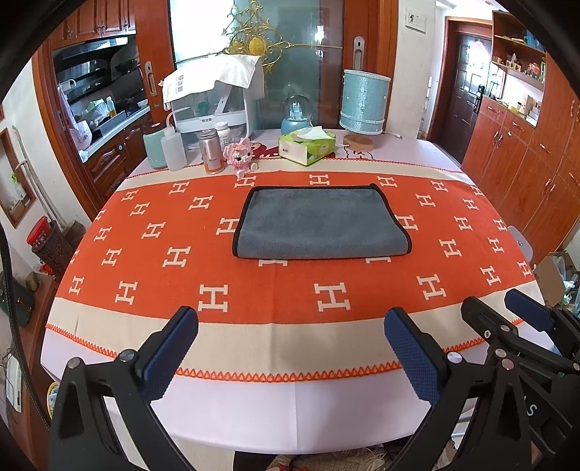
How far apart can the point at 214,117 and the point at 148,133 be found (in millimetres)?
208

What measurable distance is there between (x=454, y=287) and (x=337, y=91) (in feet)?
2.480

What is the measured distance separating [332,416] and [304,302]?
6.38 inches

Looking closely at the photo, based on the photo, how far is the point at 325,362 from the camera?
25.0cm

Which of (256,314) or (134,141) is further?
(134,141)

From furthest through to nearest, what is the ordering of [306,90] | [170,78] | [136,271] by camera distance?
[306,90]
[170,78]
[136,271]

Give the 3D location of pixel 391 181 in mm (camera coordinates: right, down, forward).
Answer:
(261, -162, 507)

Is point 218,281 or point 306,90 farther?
point 306,90

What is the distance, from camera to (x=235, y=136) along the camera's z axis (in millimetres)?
644

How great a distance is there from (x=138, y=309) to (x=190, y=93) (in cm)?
57.0

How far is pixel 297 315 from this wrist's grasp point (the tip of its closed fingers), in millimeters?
174

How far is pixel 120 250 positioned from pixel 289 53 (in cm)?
78.3

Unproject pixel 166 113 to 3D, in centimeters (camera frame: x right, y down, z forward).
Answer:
(-48.4, -52.6, 67.3)

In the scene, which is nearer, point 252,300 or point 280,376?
point 280,376

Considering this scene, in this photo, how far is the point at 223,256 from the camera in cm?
36.2

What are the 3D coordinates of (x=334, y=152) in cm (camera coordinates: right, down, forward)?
(13.4, -27.2, 60.3)

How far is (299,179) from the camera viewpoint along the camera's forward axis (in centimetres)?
50.8

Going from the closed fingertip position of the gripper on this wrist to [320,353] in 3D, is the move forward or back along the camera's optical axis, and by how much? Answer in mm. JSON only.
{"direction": "forward", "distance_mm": 128}

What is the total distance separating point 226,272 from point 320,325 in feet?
0.544

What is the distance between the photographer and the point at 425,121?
96.40 inches

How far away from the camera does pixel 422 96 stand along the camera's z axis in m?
0.604

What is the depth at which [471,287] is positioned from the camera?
0.301 metres

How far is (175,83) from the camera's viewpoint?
47.1 cm

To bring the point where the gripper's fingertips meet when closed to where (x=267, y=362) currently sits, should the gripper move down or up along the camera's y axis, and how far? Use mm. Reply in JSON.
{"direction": "down", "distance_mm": 111}

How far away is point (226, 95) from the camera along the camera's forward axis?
0.528 metres

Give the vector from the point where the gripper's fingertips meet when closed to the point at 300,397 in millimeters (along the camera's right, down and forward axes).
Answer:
(15, 146, 91)

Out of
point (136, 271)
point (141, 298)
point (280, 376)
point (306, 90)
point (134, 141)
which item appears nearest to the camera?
point (280, 376)
